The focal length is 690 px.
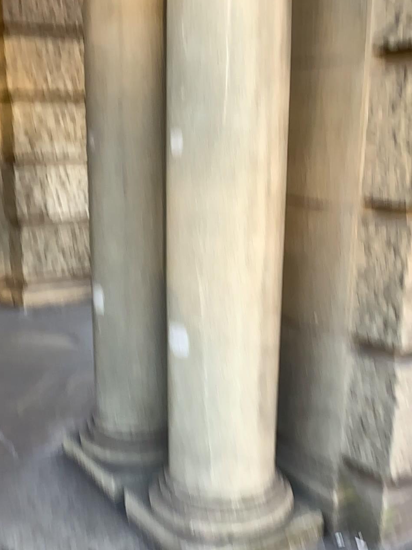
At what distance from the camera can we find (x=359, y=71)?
243cm

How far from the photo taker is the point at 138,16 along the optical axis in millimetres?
2699

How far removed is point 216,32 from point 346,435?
5.18 feet

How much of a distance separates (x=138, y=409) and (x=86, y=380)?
1.14 metres

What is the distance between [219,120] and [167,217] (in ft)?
1.28

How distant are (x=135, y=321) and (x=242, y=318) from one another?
0.74 m

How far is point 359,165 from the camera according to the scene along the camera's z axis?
2.48m

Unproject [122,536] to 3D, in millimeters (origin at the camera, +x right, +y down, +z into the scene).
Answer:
(-323, 1014, 2621)

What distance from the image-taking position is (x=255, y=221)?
2.31m

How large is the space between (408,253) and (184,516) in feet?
4.10

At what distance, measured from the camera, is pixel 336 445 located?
276 cm

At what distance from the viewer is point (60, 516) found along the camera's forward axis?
2.73 meters

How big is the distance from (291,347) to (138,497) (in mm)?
882

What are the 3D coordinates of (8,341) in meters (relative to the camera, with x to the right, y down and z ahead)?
(-1.41, 0.47, 4.87)

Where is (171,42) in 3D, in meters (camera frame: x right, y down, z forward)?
(-0.11, -0.74, 2.23)

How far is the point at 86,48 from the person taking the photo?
8.91ft

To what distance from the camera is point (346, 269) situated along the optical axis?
260cm

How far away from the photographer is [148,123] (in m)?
2.80
